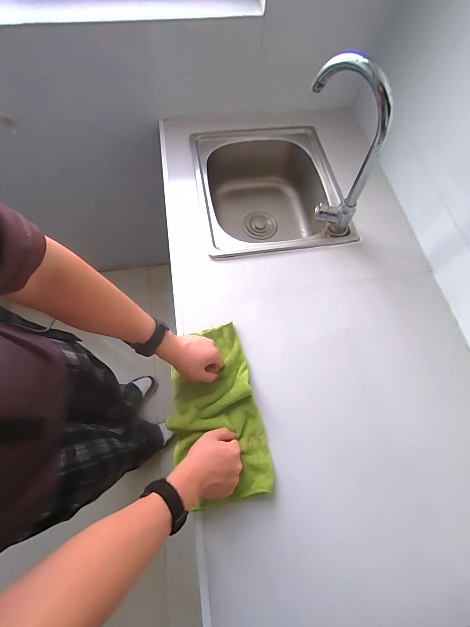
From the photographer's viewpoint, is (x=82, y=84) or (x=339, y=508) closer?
(x=339, y=508)

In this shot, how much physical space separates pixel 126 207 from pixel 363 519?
3.663ft

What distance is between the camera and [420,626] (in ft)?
1.57

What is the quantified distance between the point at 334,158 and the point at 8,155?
1.02 m

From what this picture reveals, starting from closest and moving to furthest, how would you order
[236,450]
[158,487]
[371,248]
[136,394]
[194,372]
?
[158,487]
[236,450]
[194,372]
[371,248]
[136,394]

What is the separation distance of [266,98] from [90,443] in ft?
3.30

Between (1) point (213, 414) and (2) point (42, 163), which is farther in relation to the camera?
(2) point (42, 163)

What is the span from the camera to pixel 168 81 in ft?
2.51

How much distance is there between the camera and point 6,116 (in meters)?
0.78

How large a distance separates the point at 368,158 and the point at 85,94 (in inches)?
29.39

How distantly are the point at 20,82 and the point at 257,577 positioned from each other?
1.28 m

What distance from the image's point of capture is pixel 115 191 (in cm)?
96.7

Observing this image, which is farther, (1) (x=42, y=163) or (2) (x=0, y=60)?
(1) (x=42, y=163)

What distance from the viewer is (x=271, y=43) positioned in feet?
2.19

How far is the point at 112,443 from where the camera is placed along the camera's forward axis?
0.70 meters

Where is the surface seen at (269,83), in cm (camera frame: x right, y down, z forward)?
(9.5, -62.8, 78.6)

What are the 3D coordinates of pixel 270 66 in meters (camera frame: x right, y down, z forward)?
(0.090, -0.629, 0.735)

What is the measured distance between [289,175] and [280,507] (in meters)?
0.89

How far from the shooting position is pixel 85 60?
0.71 metres

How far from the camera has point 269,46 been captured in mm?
674

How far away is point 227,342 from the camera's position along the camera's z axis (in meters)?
0.58

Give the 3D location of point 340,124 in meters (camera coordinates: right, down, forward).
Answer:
(0.320, -0.575, 0.876)

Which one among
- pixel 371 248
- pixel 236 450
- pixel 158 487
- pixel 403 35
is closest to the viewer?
pixel 158 487
